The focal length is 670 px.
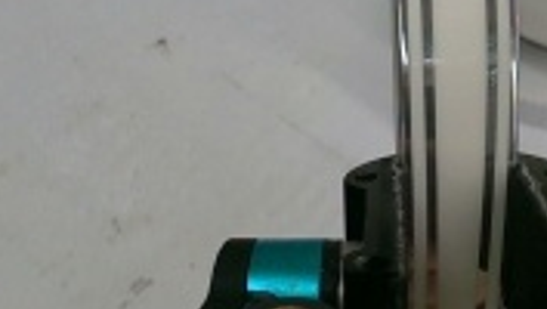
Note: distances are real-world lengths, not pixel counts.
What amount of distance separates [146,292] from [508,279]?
0.201 meters

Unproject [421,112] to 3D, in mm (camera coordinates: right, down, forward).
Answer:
(21, -6, 92)

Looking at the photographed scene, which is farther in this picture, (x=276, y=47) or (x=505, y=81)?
(x=276, y=47)

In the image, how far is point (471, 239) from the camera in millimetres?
95

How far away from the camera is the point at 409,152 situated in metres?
0.093

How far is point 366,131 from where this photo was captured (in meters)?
0.312

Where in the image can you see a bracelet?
(455, 112)

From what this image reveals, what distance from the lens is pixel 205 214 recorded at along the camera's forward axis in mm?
293

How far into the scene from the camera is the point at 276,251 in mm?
86

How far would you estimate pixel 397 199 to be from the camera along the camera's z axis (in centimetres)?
9.3

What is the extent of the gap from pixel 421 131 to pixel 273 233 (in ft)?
0.639

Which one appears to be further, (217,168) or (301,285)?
(217,168)

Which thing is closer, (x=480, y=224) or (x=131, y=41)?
(x=480, y=224)

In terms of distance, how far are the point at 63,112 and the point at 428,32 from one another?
0.279 metres

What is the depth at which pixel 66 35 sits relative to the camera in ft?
1.253

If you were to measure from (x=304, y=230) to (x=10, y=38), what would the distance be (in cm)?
20.5

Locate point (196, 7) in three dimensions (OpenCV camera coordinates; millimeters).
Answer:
(-40, -80, 386)

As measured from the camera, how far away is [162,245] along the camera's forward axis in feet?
0.939
